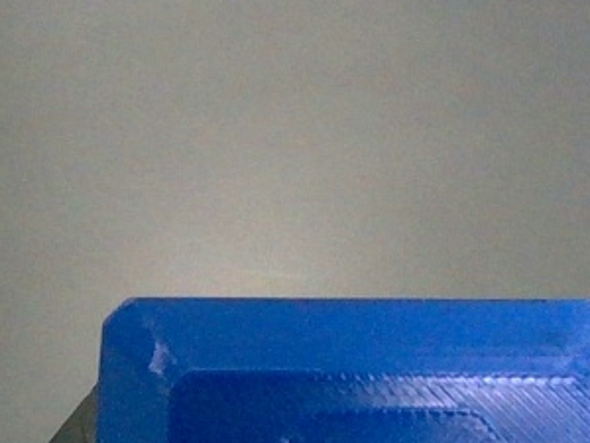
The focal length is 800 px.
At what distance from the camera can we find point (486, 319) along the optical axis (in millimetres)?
69

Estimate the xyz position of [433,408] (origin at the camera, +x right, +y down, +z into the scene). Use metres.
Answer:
(0.011, 0.015, 0.066)

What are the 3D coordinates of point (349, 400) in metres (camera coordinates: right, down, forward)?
(0.004, 0.014, 0.064)

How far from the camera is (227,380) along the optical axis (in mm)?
63

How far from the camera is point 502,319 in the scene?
7.0 centimetres

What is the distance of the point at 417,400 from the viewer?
66mm

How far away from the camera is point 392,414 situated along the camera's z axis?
0.065 metres

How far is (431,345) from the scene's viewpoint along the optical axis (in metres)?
0.068

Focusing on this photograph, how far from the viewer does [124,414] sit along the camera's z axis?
2.55 inches

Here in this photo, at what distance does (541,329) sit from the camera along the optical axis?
69mm

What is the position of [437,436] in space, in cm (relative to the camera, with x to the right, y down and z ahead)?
(1.1, 1.7, 6.5)

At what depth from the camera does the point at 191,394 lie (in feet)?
0.206
